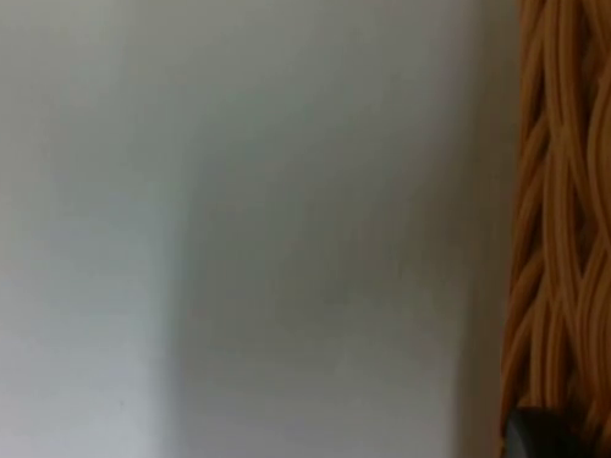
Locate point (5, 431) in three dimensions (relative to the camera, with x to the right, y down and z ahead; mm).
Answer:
(-61, 41, 151)

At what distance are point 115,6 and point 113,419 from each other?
86 mm

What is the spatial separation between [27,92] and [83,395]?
6.3 centimetres

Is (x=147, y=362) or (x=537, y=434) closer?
(x=537, y=434)

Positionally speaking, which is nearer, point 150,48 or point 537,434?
point 537,434

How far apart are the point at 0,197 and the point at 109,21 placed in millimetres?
41

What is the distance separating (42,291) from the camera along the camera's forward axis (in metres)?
0.152

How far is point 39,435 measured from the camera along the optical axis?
0.504 ft

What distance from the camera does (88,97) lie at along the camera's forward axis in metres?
0.152

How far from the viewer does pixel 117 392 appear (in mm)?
159

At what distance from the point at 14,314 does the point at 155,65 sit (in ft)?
0.192

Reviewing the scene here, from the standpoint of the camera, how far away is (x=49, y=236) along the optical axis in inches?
5.96

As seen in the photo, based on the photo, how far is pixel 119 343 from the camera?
6.22 inches

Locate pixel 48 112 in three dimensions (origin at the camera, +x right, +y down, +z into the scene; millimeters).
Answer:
(-51, -23, 149)

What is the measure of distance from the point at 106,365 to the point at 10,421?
0.022m

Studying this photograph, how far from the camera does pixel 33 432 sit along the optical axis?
0.153m

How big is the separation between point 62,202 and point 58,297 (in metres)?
0.020

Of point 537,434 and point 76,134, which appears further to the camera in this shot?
point 76,134

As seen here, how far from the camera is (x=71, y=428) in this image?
15.6 cm

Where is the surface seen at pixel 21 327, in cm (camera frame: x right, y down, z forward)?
(-5.7, 2.0, 15.1)

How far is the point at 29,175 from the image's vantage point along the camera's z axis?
0.149 meters
